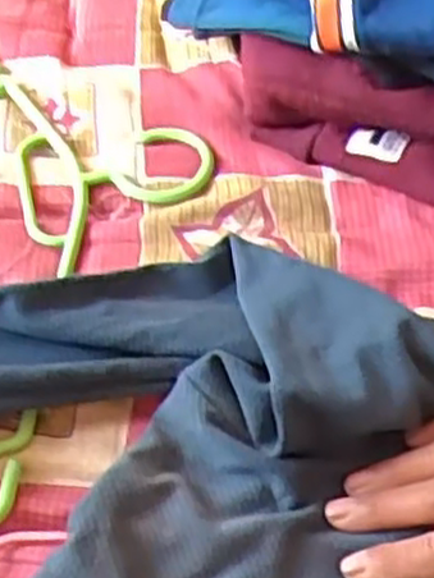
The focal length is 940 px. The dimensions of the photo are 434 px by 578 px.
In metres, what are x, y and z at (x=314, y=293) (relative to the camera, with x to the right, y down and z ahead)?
(0.047, 0.002, 0.451)

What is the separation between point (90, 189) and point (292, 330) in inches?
6.40

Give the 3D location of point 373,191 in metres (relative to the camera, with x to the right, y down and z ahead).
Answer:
(0.088, -0.055, 0.536)

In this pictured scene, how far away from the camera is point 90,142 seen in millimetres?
565

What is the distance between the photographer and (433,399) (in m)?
0.43

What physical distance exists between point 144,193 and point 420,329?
187 millimetres

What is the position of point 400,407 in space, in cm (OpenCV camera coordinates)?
(8.2, 5.3, 41.7)

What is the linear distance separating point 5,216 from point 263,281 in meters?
0.17

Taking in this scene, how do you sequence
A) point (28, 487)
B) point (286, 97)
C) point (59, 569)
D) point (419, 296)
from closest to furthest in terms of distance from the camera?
1. point (59, 569)
2. point (28, 487)
3. point (419, 296)
4. point (286, 97)

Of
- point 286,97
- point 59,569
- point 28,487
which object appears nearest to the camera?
point 59,569

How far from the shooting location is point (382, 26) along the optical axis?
49.1 cm

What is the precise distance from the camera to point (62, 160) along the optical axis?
559mm

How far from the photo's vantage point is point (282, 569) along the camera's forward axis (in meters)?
0.40

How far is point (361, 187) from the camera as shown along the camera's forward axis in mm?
539

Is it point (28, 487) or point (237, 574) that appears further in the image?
point (28, 487)

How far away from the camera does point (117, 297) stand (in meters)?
0.47

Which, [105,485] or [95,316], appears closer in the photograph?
[105,485]

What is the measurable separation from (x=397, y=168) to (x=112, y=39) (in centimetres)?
21.0

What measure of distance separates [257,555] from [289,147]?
9.92 inches

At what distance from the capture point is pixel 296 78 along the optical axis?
53.9cm

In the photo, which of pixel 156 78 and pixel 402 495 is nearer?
pixel 402 495

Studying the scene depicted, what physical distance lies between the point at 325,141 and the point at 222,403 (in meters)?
0.18

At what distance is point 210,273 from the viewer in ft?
1.60
